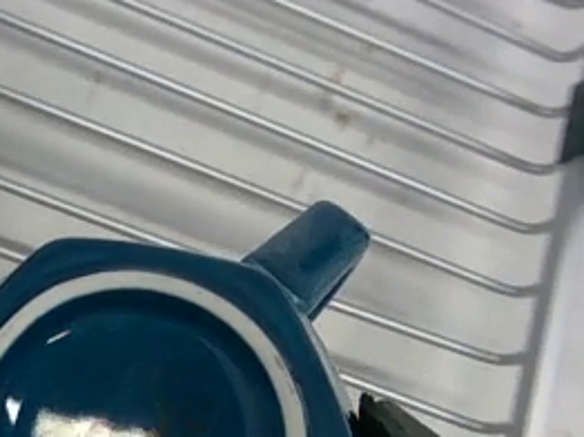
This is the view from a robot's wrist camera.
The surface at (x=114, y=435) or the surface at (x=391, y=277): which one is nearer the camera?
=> The surface at (x=114, y=435)
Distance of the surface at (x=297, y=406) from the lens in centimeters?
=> 11.7cm
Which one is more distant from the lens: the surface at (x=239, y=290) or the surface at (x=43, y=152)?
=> The surface at (x=43, y=152)
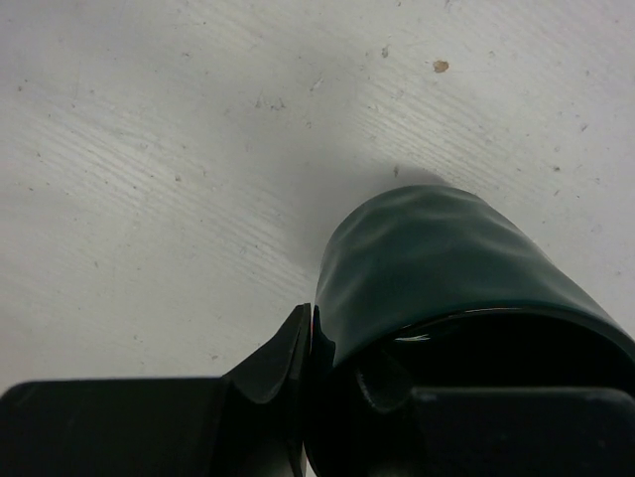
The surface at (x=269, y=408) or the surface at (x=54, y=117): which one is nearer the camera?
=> The surface at (x=269, y=408)
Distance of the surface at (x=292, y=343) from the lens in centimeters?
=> 9.5cm
